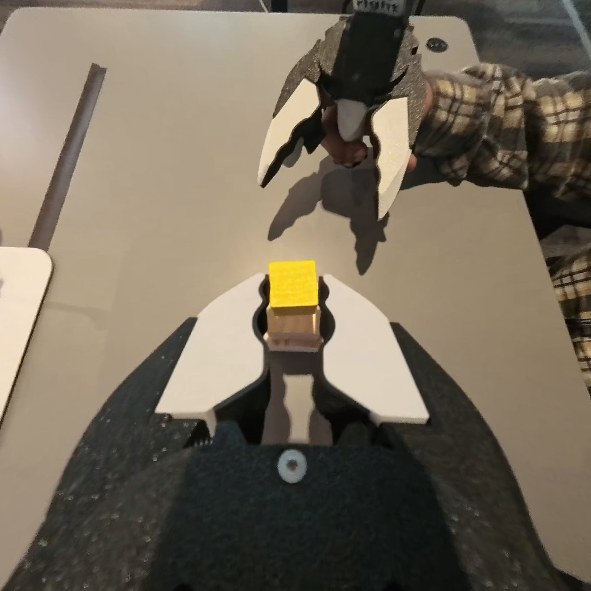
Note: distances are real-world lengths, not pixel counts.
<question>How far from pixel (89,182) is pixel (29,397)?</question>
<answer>Roughly 25.2 cm.</answer>
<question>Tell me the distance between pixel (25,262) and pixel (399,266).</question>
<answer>Estimated: 41.9 cm.</answer>
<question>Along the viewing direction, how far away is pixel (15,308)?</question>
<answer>The depth is 25.9 cm.</answer>
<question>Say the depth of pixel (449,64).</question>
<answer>It's 39.0 cm away.</answer>
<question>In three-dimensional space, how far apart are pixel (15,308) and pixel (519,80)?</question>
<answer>Looks like 58.5 cm.</answer>
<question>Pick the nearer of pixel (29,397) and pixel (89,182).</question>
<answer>Pixel (29,397), I think.</answer>
